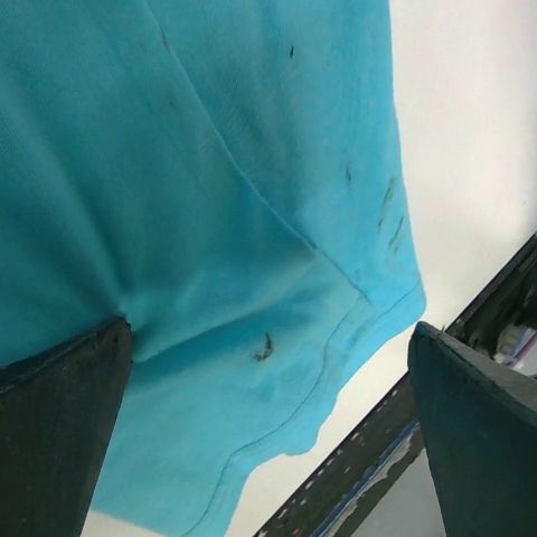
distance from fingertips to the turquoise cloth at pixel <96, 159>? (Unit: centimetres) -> 6.8 centimetres
